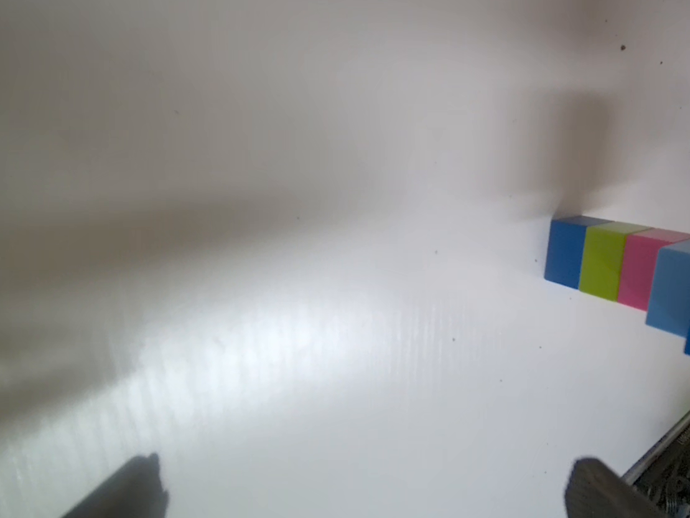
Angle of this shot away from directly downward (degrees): 35
